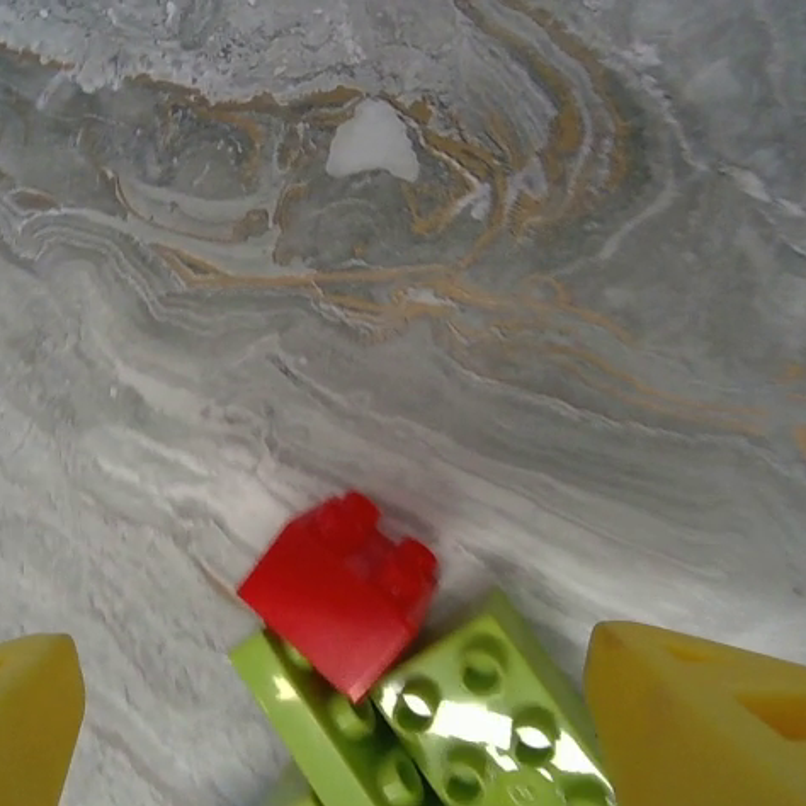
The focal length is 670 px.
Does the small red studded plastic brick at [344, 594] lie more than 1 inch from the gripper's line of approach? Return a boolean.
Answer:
False
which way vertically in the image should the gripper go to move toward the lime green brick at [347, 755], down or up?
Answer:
Down.
